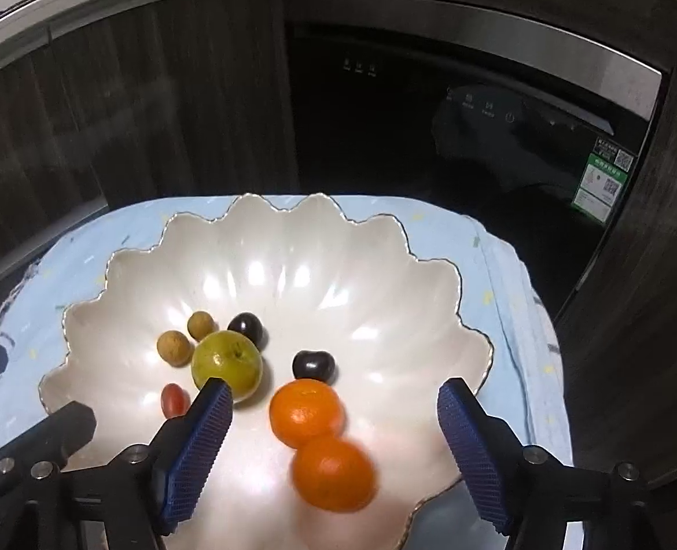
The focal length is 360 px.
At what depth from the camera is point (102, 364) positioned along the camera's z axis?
21.6cm

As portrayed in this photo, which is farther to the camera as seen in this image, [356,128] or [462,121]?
[356,128]

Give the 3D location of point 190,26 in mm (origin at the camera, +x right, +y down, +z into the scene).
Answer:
(-249, -427, 461)

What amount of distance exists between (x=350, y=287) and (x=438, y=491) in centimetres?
16.7

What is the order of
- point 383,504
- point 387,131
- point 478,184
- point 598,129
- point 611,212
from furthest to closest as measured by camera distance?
point 387,131
point 478,184
point 611,212
point 598,129
point 383,504

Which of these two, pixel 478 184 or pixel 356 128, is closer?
pixel 478 184

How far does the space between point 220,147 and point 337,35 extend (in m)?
0.324

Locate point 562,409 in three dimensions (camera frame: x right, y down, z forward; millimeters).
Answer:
(167, 98, 213)

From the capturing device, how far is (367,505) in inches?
6.44

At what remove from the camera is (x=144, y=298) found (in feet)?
0.861

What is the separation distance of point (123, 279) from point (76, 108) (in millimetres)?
409

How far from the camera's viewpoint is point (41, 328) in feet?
0.903

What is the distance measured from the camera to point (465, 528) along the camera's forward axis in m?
0.165

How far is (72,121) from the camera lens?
42.3 centimetres

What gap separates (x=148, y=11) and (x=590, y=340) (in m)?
0.801

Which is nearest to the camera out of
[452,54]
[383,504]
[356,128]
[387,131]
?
[383,504]

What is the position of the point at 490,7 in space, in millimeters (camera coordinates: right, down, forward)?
(157, -276, 265)

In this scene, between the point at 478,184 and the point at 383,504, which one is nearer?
the point at 383,504

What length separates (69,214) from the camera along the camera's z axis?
50.9 cm

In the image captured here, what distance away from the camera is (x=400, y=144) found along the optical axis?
488 millimetres

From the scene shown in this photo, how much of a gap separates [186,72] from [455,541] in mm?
708

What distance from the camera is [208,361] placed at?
20.6 centimetres

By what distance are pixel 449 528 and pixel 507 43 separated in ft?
1.360
